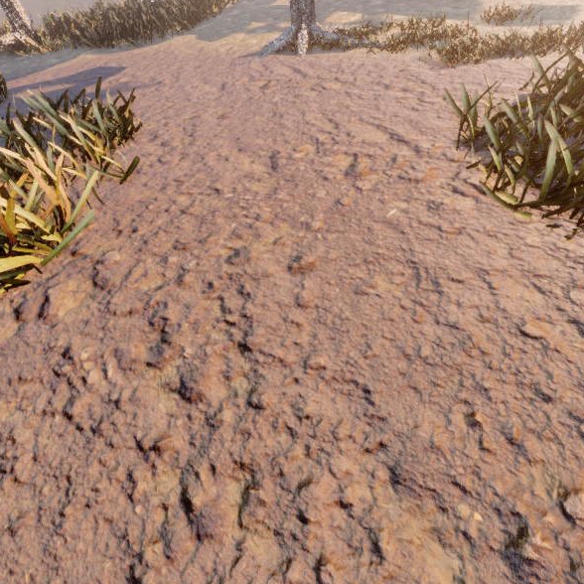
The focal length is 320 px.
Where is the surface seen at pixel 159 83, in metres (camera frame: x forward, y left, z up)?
(9.14, 3.88, 6.08)

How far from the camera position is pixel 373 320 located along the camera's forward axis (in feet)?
9.04

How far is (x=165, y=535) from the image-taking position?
79.2 inches

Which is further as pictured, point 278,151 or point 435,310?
point 278,151

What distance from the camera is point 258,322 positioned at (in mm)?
2843

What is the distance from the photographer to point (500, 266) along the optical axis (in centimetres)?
300

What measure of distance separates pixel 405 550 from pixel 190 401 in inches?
67.2

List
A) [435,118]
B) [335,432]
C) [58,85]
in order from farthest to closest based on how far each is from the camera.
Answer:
[58,85]
[435,118]
[335,432]

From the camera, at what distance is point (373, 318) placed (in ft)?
9.08

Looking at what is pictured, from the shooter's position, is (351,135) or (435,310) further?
(351,135)

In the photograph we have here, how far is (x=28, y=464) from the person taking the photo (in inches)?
90.8

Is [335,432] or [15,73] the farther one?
[15,73]

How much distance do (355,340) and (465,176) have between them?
9.66 ft

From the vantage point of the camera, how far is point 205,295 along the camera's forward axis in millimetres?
3073

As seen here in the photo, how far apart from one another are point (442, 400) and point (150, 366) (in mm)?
2313

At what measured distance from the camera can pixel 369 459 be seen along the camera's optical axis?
7.06 feet

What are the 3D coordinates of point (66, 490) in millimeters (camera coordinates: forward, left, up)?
(2202, 1589, -1391)

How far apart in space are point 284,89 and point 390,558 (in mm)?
8528

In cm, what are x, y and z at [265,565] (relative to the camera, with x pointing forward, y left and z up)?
(189, 16, -162)

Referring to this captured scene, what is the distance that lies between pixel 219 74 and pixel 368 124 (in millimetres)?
6008

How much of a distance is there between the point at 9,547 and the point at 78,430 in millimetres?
735

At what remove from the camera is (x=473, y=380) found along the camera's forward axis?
2.37m

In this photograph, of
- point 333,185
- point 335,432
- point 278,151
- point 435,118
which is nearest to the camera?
point 335,432
